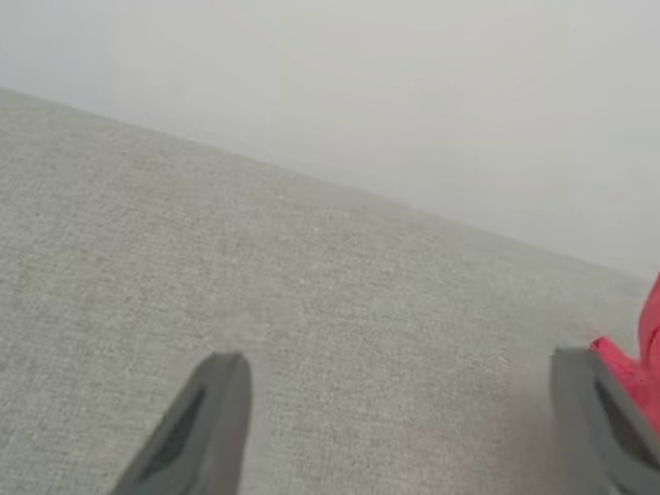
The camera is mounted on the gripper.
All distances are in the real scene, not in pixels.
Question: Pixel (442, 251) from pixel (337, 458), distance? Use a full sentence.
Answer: In the real scene, pixel (442, 251) and pixel (337, 458) are separated by 18.4 cm, point to point.

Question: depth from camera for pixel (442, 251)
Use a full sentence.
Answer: The image puts pixel (442, 251) at a depth of 42.2 cm.

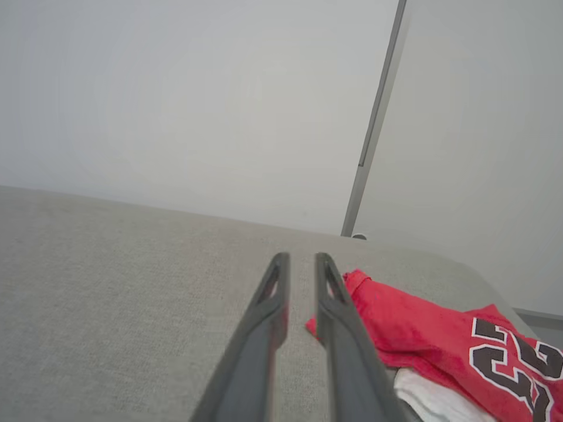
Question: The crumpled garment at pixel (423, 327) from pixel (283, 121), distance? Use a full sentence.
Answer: In the real scene, the crumpled garment at pixel (423, 327) and pixel (283, 121) are separated by 48.1 cm, point to point.

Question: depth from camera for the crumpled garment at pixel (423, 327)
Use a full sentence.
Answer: The image puts the crumpled garment at pixel (423, 327) at a depth of 24.7 cm.

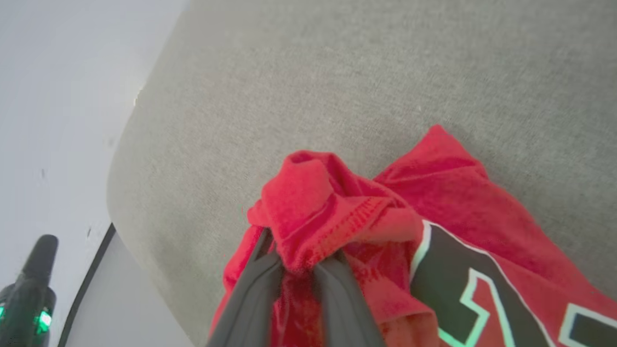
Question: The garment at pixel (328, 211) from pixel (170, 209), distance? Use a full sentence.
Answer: In the real scene, the garment at pixel (328, 211) and pixel (170, 209) are separated by 25.2 cm, point to point.

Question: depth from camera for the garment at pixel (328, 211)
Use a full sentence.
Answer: The image puts the garment at pixel (328, 211) at a depth of 8.5 cm.

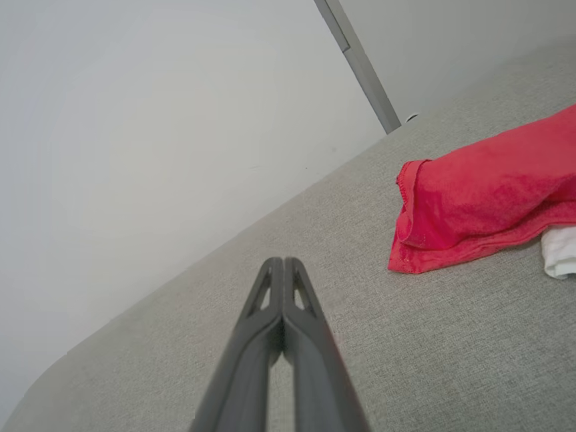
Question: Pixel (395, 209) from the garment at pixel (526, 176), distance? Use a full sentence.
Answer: In the real scene, pixel (395, 209) and the garment at pixel (526, 176) are separated by 11.8 cm, point to point.

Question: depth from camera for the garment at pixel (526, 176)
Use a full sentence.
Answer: The image puts the garment at pixel (526, 176) at a depth of 18.4 cm.

